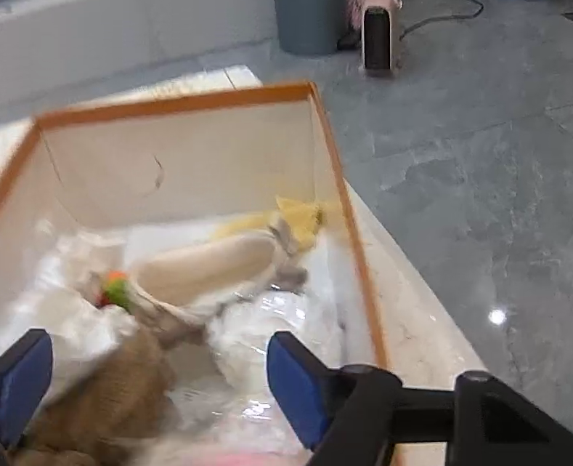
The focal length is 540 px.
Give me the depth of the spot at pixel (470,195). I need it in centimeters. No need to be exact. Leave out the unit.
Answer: 110
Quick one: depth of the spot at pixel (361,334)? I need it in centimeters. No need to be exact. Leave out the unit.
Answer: 24
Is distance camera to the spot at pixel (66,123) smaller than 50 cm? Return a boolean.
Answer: True
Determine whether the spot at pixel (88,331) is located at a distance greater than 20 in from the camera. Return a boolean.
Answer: False
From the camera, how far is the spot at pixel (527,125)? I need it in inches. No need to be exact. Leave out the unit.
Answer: 51
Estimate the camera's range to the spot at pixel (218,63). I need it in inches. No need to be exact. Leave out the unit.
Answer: 67
